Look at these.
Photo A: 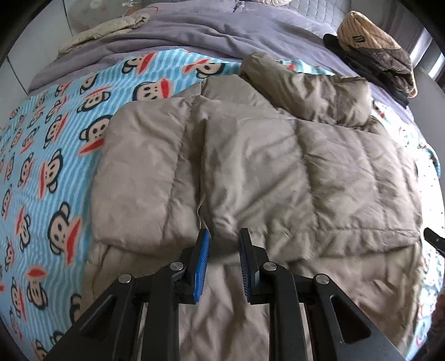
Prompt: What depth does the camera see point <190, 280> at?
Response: 2.8 in

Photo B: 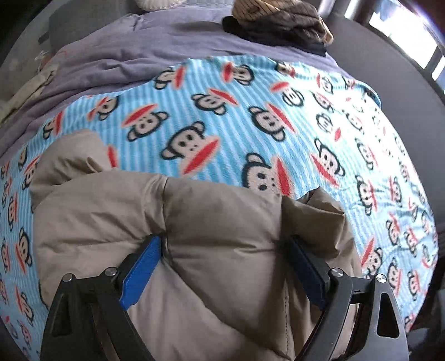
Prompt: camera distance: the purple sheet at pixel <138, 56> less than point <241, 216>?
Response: No

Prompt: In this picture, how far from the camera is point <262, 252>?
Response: 3.9 in

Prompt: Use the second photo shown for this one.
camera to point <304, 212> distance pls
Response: 3.8 in

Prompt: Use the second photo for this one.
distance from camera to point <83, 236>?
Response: 3.4 in

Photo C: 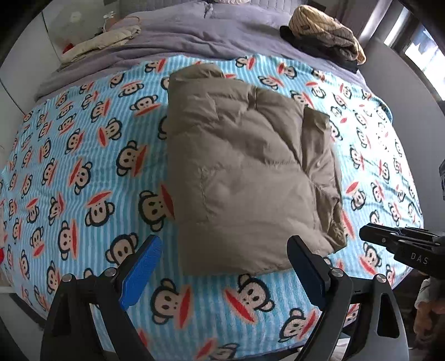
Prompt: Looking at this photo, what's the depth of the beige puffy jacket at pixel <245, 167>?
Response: 7.5 in

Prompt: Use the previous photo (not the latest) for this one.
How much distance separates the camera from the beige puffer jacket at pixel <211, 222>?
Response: 3.9 in

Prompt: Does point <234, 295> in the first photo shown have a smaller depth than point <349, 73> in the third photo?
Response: Yes

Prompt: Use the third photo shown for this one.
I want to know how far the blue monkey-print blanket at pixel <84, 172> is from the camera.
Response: 10.7 in

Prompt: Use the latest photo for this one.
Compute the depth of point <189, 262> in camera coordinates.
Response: 6.9 in

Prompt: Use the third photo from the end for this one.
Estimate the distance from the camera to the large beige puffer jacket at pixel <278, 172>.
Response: 5.7 in

